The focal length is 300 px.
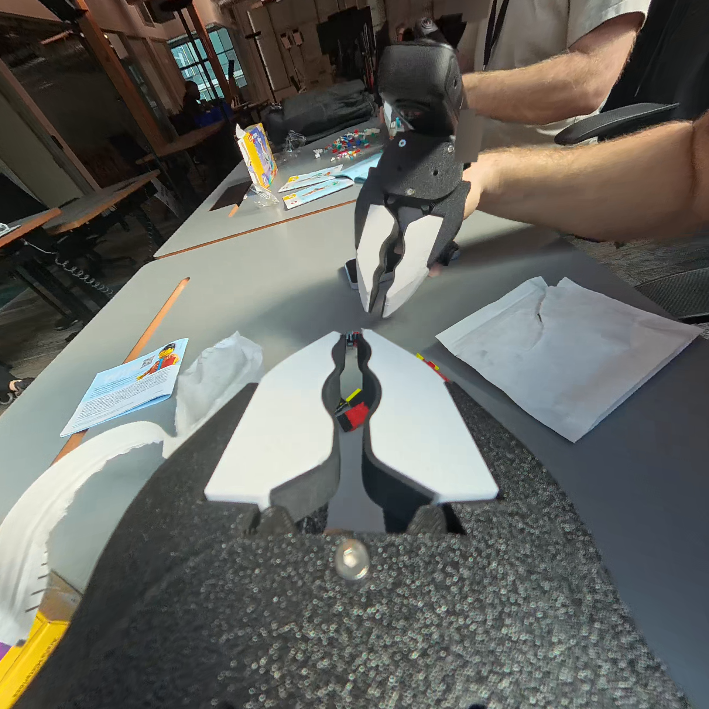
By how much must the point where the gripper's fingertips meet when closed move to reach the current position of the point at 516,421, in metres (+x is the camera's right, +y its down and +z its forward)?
(0.119, 0.058, 0.074)

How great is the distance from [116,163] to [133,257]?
277.4 centimetres

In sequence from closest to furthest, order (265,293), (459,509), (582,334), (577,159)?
(459,509), (582,334), (577,159), (265,293)

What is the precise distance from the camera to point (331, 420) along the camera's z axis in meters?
0.08

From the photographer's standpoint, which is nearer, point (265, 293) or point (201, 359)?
point (201, 359)

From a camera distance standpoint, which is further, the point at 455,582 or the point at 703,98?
the point at 703,98

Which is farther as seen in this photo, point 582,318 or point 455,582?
point 582,318

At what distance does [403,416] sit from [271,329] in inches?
12.79

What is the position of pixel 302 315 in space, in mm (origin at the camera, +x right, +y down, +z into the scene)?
(-68, -50, 386)

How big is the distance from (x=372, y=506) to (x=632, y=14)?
0.85 m

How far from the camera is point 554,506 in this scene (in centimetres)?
6.1

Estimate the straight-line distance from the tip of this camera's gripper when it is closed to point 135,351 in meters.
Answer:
0.42

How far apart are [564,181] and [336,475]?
355mm

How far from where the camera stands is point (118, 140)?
360.6cm

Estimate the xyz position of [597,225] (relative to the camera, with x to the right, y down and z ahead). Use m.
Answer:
(0.252, -0.134, 0.308)

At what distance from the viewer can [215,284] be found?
525 millimetres

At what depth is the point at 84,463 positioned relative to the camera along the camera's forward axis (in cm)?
15.1

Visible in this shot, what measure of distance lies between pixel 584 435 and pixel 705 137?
0.917 feet

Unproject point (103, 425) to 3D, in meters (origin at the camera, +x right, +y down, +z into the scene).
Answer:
(-0.278, 0.078, 0.330)

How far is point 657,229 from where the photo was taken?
0.982 feet

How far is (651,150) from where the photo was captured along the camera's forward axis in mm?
267

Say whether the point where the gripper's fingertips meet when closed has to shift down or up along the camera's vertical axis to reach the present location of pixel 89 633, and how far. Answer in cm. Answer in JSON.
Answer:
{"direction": "down", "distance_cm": 5.1}

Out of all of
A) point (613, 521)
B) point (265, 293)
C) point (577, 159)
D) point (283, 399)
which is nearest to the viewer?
point (283, 399)

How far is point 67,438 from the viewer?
330mm

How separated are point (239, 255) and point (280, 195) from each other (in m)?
0.34

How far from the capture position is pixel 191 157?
4048 mm

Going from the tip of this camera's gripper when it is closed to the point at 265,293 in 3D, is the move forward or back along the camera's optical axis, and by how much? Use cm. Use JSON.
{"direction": "forward", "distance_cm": 30.7}
